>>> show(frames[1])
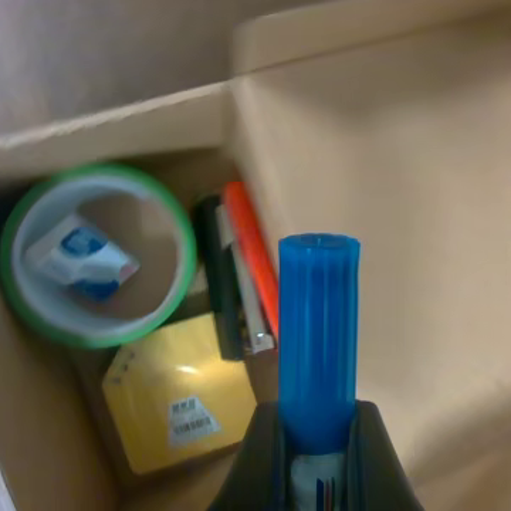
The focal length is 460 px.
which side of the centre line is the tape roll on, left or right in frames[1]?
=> left
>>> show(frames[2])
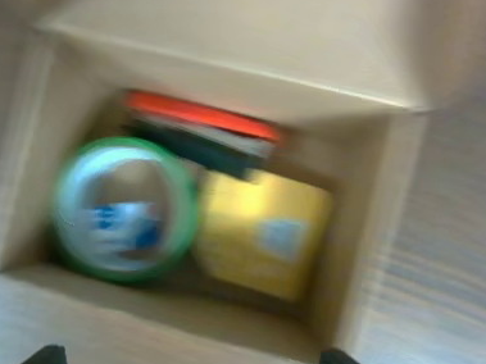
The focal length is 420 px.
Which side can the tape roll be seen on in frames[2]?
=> left
